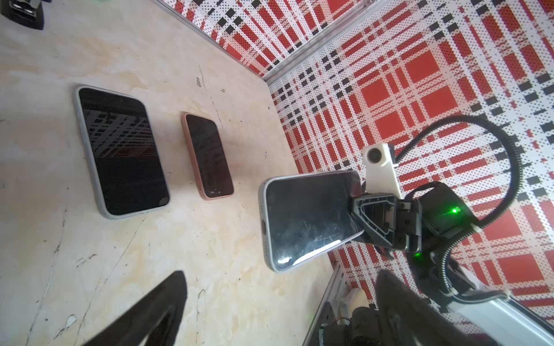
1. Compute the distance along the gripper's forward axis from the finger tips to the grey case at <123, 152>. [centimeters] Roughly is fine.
16 cm
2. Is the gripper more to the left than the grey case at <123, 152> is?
No
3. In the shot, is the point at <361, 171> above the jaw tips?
Yes
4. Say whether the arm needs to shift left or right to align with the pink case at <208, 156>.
Left
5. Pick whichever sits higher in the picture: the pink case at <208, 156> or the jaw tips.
The pink case at <208, 156>
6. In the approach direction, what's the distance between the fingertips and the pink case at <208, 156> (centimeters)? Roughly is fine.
26 cm
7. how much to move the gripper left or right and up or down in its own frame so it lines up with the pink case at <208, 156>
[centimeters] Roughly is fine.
Left by 13 cm, down by 5 cm
